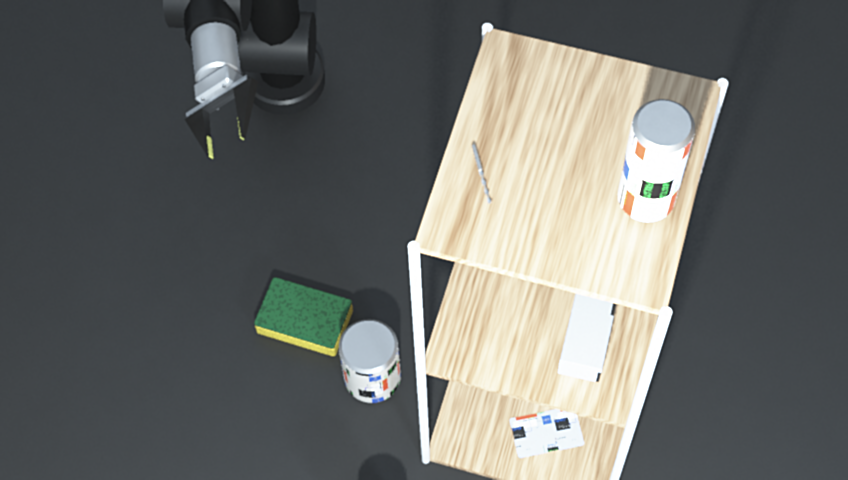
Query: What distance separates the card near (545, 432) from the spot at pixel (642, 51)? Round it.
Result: Around 61 centimeters, point to point.
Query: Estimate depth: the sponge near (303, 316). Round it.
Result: 196 centimeters.
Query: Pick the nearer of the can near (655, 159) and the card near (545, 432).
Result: It looks like the can is nearer.
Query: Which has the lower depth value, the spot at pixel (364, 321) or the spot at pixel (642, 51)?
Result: Looks like the spot at pixel (364, 321).
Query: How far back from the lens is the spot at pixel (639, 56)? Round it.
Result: Roughly 217 centimeters from the viewpoint.
